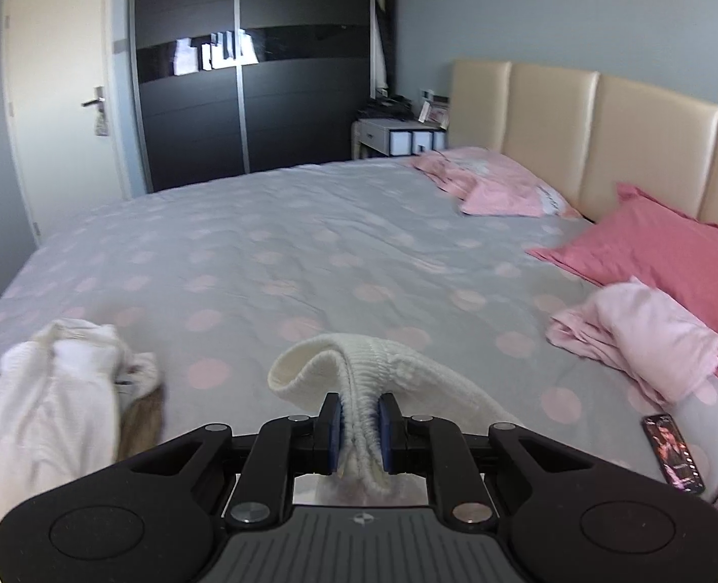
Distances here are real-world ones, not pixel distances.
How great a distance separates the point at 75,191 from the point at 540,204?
8.857 feet

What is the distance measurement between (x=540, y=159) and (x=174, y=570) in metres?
1.58

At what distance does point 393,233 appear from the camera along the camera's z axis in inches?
39.44

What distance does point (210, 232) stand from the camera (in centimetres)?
103.8

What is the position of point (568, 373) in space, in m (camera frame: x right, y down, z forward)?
(0.344, 0.131, 0.545)

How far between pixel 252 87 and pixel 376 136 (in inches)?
37.04

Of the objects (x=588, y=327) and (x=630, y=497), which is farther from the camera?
(x=588, y=327)

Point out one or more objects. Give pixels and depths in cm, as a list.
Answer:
- bed (285, 257): 89.4 cm
- cream garment (360, 373): 14.9 cm

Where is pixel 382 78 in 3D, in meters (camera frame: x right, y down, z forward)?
(0.165, -1.529, 2.416)

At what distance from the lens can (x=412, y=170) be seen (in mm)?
1579

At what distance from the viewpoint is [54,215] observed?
198.6cm

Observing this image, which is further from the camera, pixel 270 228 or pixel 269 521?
pixel 270 228

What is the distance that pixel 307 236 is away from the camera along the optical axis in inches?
38.89

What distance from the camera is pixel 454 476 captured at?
69 millimetres

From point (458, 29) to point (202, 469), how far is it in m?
2.28

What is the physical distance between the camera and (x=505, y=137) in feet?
4.85

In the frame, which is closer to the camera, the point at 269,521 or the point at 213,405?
the point at 269,521

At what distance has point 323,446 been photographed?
0.308 ft
